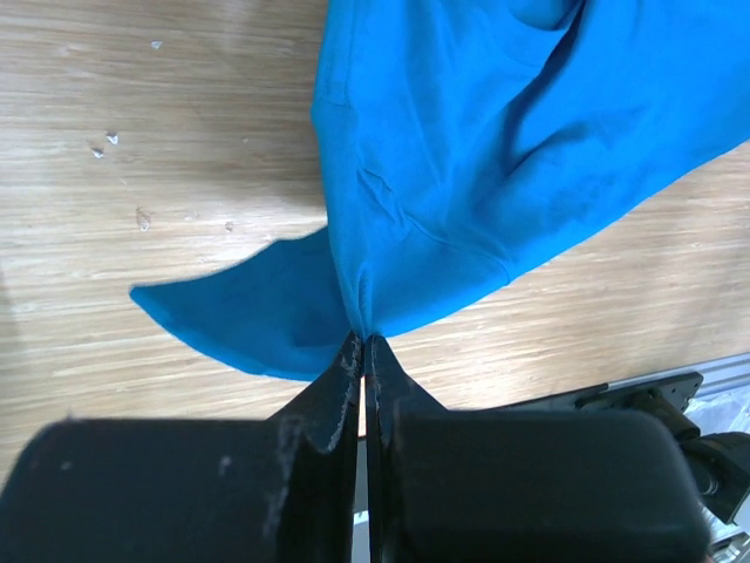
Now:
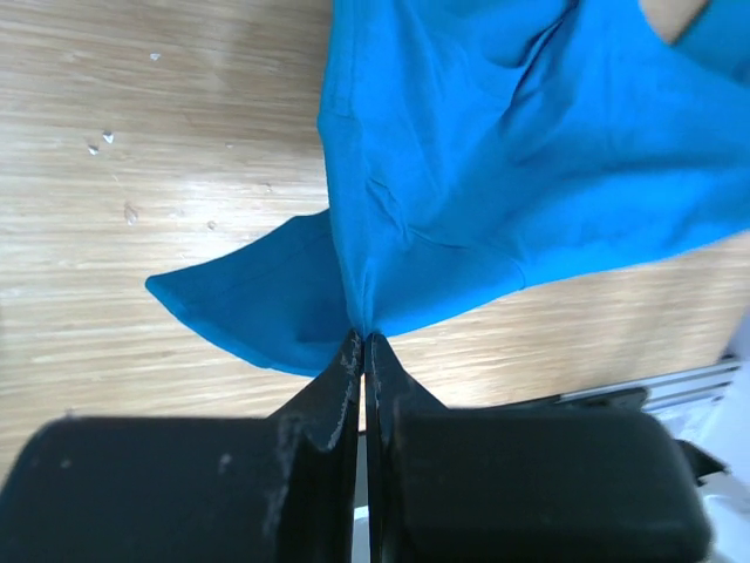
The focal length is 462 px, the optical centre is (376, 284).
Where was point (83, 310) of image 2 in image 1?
[102, 321]
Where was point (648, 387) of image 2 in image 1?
[702, 372]
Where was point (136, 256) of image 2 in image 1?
[153, 263]
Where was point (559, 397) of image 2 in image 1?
[606, 385]
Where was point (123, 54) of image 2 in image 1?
[121, 44]
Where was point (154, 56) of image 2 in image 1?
[155, 45]
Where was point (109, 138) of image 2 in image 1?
[114, 140]
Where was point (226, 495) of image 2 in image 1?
on the gripper
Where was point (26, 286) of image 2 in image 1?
[41, 300]
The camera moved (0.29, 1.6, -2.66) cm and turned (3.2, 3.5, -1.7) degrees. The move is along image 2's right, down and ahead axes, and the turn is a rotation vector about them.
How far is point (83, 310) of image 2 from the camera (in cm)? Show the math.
In image 1: (102, 321)
Lens distortion: small
Without the rotation = (102, 321) rotated by (-3.2, -3.5, 1.7) degrees = (59, 340)
Shift in y = 340 − 310 = 30 px
Pixels from centre = 340 − 284 = 56 px
Depth = (focal length × move down − pixels from centre × move ahead) ÷ shift = (462 × 1.6 − 56 × (-2.66)) ÷ 30 = (739.2 − (-148.96)) ÷ 30 = 888.16 ÷ 30 = 29.6 cm
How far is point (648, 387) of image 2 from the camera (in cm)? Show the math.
In image 1: (702, 372)
Lens distortion: small
Without the rotation = (702, 372) rotated by (-3.2, -3.5, 1.7) degrees = (662, 404)
Shift in y = 404 − 387 = 17 px
Pixels from centre = 404 − 284 = 120 px
Depth = (focal length × move down − pixels from centre × move ahead) ÷ shift = (462 × 1.6 − 120 × (-2.66)) ÷ 17 = (739.2 − (-319.2)) ÷ 17 = 1058.4 ÷ 17 = 62.3 cm
